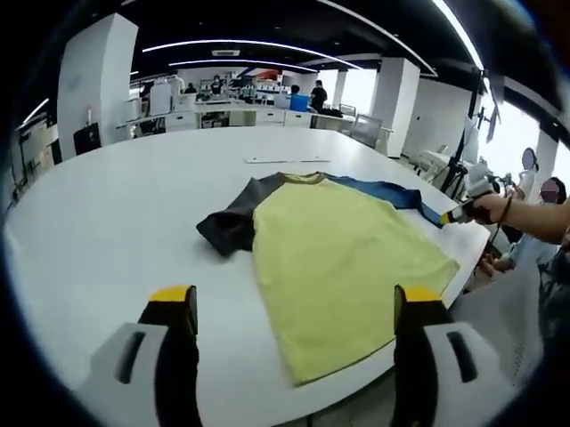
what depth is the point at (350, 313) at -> roughly 0.208 m
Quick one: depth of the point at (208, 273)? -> roughly 0.235 m
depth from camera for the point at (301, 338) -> roughly 0.178 m
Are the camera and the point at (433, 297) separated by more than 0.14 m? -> nope
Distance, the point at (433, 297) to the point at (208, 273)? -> roughly 0.257 m
